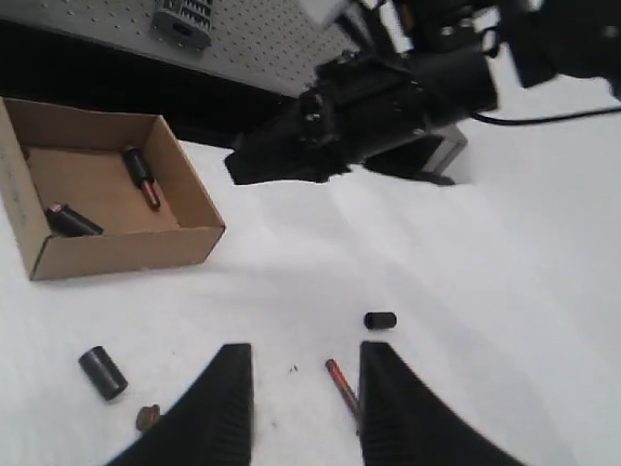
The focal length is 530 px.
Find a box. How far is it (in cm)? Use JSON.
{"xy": [54, 154], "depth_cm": 47.6}
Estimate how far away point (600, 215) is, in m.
0.799
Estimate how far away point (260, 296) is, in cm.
49.5
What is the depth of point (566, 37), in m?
0.308
